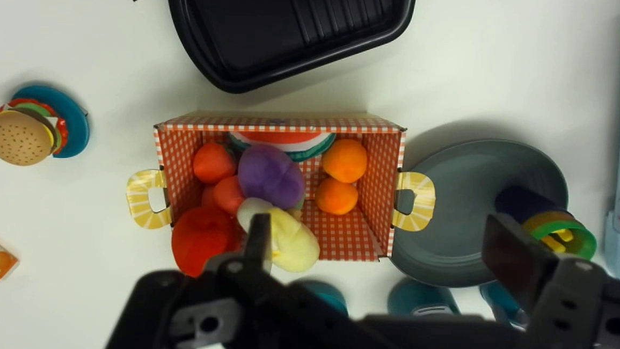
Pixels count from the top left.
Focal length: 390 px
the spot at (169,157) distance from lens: 17.0 in
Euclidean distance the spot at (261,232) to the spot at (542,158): 18.9 in
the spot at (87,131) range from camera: 19.7 in
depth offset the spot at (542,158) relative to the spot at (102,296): -6.0 in
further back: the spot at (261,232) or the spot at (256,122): the spot at (256,122)
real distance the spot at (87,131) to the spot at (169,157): 6.0 in
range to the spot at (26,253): 23.9 in
